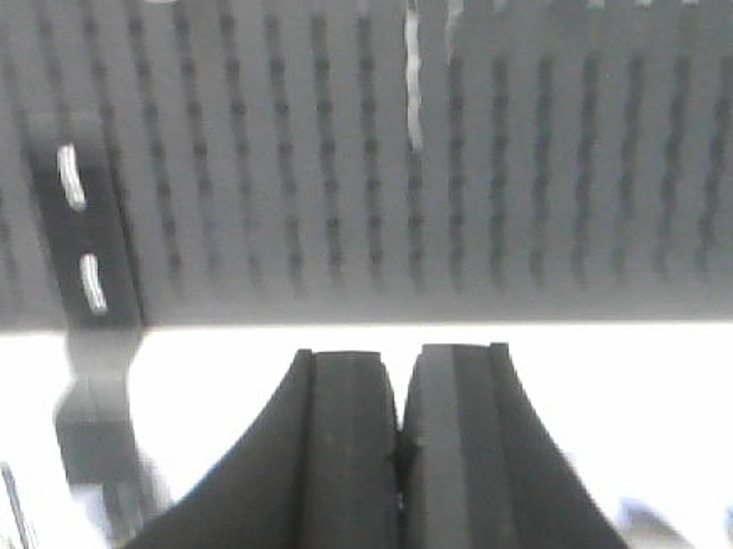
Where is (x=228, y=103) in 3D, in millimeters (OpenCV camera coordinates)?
(-50, -62, 300)

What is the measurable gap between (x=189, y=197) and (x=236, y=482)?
0.248 meters

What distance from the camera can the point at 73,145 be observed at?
309 millimetres

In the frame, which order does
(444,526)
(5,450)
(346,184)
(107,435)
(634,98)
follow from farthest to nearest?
(5,450) > (107,435) > (346,184) > (634,98) > (444,526)

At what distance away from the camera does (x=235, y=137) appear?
12.06 inches

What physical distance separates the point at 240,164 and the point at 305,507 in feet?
0.788

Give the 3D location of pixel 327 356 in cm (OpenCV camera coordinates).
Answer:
(-0.5, 1.0, 10.9)

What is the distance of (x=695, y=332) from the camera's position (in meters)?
0.338

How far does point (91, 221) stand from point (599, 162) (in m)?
0.194

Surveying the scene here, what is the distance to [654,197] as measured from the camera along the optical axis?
12.18 inches

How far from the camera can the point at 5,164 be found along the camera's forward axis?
0.316 meters

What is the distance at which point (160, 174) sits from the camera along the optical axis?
1.034ft

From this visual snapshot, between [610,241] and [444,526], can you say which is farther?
[610,241]

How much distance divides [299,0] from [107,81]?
7.6 centimetres

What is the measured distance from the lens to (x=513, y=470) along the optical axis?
0.281 ft

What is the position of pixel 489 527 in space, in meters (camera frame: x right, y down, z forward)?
(0.011, 0.023, 0.078)

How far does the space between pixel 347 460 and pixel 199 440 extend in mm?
267

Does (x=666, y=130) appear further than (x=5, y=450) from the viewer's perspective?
No

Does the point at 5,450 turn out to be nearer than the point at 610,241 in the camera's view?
No

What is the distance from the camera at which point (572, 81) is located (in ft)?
0.948

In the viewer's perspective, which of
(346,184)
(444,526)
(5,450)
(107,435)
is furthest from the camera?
(5,450)

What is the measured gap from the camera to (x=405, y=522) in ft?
0.277

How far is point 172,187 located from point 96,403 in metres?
0.088
